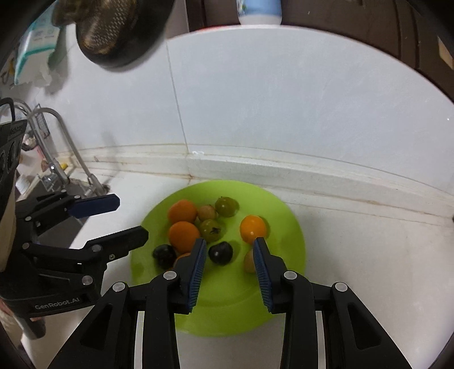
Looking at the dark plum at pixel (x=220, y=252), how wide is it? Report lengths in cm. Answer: 2.8 cm
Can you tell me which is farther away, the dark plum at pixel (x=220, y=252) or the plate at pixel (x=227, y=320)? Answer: the dark plum
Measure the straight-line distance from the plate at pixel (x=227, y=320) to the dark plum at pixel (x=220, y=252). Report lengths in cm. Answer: 7.6 cm
